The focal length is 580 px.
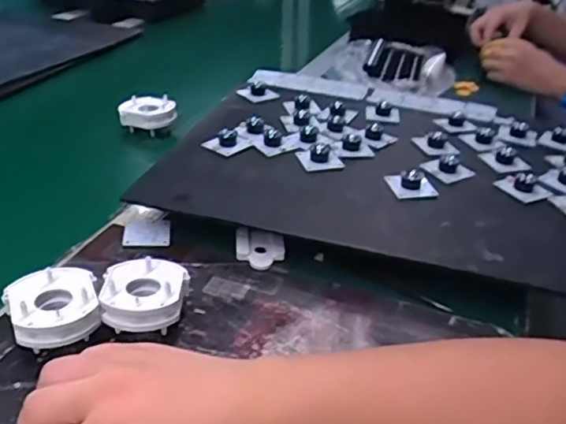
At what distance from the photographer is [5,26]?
3.641 ft

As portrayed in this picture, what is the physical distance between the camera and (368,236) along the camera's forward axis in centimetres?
51.9

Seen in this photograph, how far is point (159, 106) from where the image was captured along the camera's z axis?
29.53 inches

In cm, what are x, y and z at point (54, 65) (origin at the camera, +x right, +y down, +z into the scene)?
(-36.5, -23.4, 93.0)

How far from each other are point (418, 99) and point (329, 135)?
25.1 centimetres

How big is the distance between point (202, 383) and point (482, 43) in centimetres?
105.3

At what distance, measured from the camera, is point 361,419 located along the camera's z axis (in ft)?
0.98

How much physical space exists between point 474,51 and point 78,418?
1.11m

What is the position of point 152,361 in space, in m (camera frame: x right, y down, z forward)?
(-0.068, 0.078, 0.303)

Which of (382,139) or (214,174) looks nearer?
(214,174)

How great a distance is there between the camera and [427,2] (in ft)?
3.98

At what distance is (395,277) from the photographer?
496 millimetres

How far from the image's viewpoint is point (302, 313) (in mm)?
474

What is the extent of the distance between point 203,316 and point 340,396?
187mm

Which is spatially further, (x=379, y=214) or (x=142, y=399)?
(x=379, y=214)

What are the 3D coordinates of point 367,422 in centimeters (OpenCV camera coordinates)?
(4.4, 10.8, 29.9)

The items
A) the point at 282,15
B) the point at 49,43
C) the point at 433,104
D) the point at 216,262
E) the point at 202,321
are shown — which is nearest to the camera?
the point at 202,321

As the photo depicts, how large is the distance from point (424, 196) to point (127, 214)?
298 mm

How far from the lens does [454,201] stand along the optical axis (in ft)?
1.91

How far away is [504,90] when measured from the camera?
106.1cm

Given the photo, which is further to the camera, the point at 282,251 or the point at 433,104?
the point at 433,104

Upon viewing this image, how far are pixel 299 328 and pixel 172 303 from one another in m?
0.10

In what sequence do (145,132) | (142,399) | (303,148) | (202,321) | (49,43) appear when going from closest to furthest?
(142,399), (202,321), (303,148), (145,132), (49,43)
